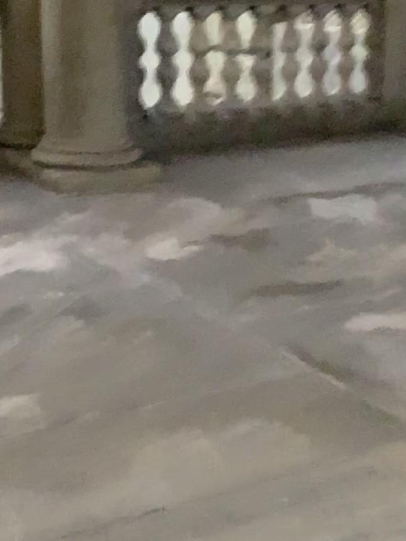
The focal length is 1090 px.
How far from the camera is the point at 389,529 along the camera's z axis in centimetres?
223

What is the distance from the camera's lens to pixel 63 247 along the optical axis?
4.20 meters

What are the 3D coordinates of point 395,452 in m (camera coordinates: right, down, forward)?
(0.45, 0.42, 2.55)

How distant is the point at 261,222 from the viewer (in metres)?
4.55

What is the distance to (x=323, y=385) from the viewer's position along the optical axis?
2.92 metres

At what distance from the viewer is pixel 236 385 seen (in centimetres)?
292

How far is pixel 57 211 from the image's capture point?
4.78 meters

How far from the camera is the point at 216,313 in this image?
3470mm

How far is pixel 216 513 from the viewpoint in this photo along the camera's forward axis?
2.28 m

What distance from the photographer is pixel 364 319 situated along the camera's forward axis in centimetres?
342
